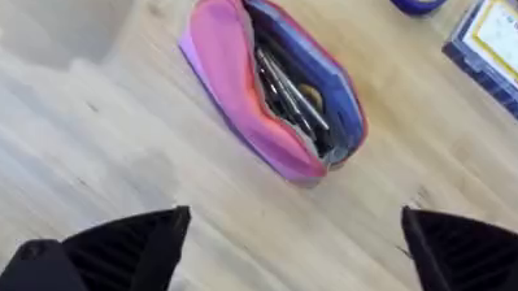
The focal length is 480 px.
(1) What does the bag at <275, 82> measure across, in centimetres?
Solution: 12.3 centimetres, roughly.
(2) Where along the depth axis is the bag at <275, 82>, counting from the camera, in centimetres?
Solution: Looks like 51.5 centimetres.
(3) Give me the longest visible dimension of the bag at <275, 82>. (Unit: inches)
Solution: It's about 8.8 inches long.
